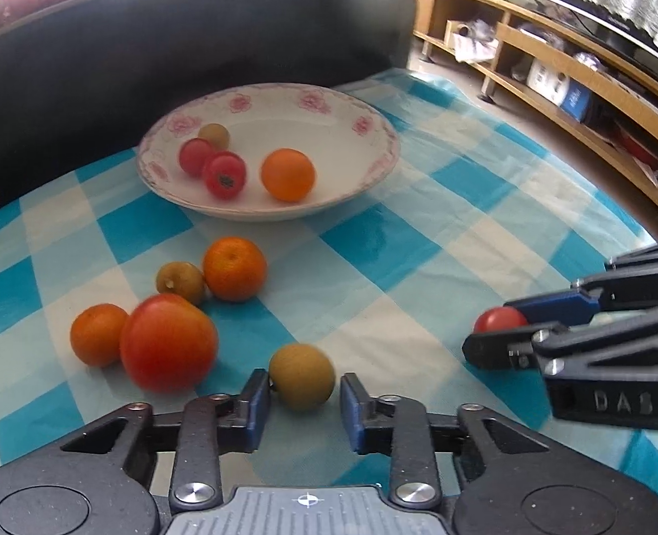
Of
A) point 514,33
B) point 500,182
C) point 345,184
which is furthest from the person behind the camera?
point 514,33

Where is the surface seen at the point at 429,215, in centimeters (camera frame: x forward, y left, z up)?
(25.2, -6.9, 3.6)

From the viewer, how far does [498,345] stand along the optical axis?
15.0 centimetres

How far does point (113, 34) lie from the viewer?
22.1 centimetres

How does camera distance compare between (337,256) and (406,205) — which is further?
(406,205)

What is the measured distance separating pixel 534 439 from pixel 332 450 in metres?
0.096

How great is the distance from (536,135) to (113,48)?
1.202 meters

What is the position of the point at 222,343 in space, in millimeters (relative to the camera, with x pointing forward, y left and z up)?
(177, 52, -37)

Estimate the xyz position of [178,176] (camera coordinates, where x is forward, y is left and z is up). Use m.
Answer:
(0.244, 0.104, 0.065)

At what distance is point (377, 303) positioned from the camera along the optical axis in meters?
0.201

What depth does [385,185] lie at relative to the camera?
0.271 meters

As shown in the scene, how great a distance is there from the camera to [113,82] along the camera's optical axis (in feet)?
0.813

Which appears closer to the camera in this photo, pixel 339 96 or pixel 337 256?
pixel 337 256

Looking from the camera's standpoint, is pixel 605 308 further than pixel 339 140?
No

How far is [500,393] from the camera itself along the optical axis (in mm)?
170

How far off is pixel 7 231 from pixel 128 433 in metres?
0.254

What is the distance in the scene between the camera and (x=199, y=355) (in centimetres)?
14.4

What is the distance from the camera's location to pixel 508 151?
30.8 cm

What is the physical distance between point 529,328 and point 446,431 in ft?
0.238

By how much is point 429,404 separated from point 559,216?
7.93 inches

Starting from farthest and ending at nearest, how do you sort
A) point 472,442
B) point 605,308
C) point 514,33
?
point 514,33
point 605,308
point 472,442

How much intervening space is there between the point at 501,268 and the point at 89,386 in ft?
0.810

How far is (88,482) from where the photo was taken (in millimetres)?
53
